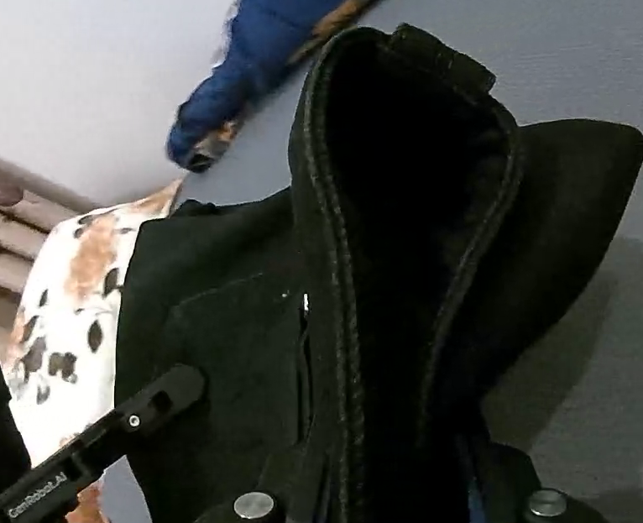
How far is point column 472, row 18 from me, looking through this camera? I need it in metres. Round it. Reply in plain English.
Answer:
0.31 meters from the camera.
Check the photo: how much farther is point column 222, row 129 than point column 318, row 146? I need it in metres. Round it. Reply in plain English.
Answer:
0.58 meters behind.
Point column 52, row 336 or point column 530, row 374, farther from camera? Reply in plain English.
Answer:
It would be point column 52, row 336.
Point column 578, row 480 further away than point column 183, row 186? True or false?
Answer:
False.
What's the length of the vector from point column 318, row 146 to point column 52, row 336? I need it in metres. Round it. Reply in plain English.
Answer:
Somewhere around 0.95 meters.
